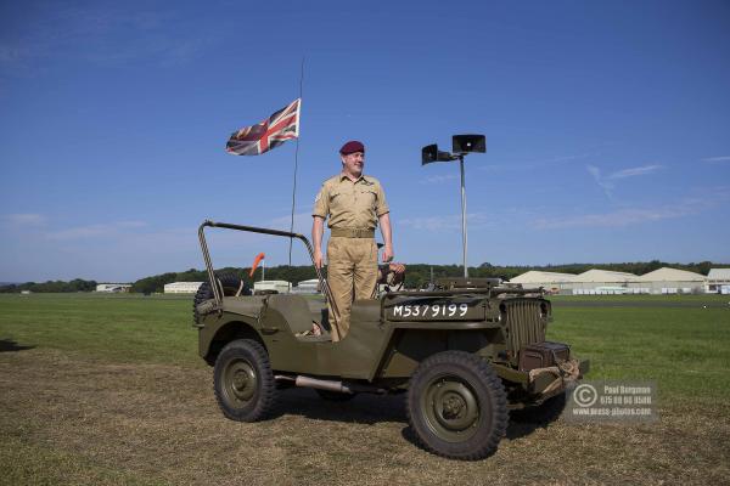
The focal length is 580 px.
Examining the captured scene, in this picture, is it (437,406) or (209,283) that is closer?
(437,406)

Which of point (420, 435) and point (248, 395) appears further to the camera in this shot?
point (248, 395)

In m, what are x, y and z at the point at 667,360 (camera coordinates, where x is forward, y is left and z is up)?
(10.91, -5.71, -2.22)

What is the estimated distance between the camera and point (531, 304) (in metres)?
5.24

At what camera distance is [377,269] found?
232 inches

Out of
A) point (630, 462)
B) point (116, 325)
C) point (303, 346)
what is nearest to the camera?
point (630, 462)

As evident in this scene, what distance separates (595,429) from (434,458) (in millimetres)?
1888

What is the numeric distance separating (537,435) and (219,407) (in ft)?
11.3

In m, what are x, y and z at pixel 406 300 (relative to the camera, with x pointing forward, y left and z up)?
(4.95, -0.36, -0.50)

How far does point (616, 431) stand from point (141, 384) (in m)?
6.22

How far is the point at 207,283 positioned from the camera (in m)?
6.77

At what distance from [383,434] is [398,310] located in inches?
52.1

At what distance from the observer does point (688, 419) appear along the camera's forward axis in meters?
5.77

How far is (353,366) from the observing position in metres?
5.18

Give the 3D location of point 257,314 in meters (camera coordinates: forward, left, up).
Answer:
(6.04, 1.13, -0.74)

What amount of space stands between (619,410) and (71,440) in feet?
17.4

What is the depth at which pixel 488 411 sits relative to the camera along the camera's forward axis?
14.1 ft

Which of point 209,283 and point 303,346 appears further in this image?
point 209,283

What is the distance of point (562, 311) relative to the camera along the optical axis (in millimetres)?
33406

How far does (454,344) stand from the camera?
16.3ft

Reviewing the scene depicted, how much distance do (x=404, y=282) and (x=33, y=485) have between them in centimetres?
354

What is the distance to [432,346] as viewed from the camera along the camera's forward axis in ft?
16.6

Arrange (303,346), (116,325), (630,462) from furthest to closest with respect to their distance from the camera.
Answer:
1. (116,325)
2. (303,346)
3. (630,462)
